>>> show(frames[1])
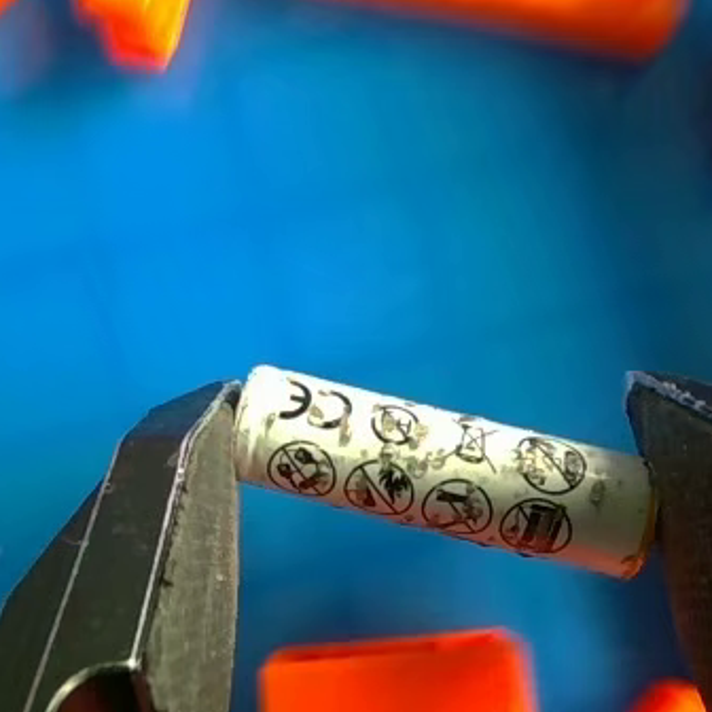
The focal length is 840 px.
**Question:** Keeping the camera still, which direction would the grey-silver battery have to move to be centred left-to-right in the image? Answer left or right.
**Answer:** Left

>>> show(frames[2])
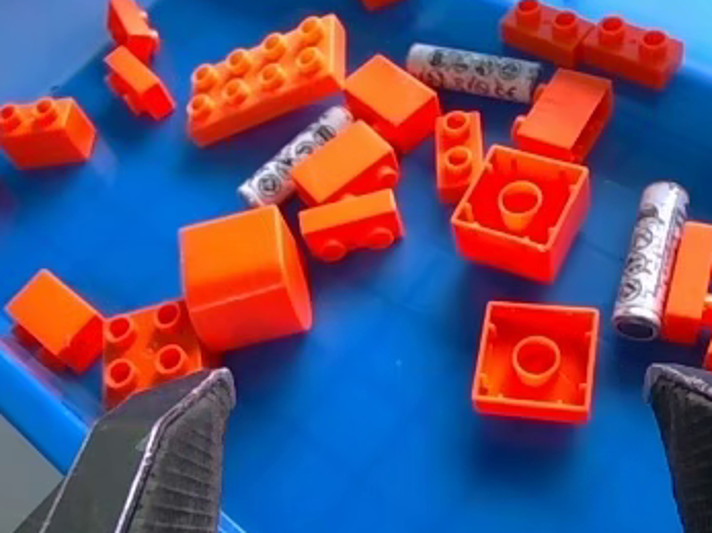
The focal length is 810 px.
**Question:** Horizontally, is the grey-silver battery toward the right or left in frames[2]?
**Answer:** Right

